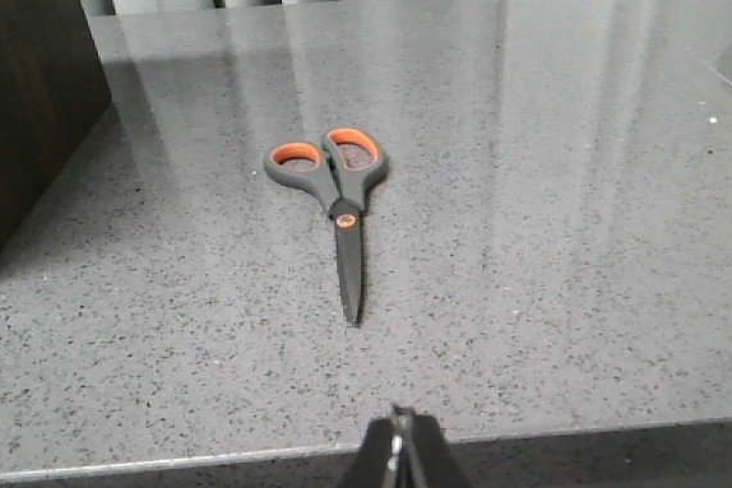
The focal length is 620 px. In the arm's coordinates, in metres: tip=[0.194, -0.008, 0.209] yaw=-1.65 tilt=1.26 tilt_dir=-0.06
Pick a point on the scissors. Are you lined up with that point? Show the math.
Scissors: at (338, 175)
Going straight down, the gripper lands: below the picture
Gap right in the picture: about -0.044 m
Gap up in the picture: about 0.292 m
Picture right, in the arm's axes = (cos(yaw), sin(yaw)) = (cos(-1.65), sin(-1.65)) = (-0.079, -0.997)
Picture up, in the arm's axes = (-sin(yaw), cos(yaw)) = (0.997, -0.079)
Move = gap right * picture right + gap up * picture up = -0.044 * (-0.079, -0.997) + 0.292 * (0.997, -0.079) = (0.295, 0.021) m
New position = tip + move = (0.194, -0.008) + (0.295, 0.021) = (0.489, 0.013) m
Distance to move = sqrt(0.295^2 + 0.021^2) = 0.296 m
Lined up (within 0.02 m)? 0.296 >= 0.02, so no
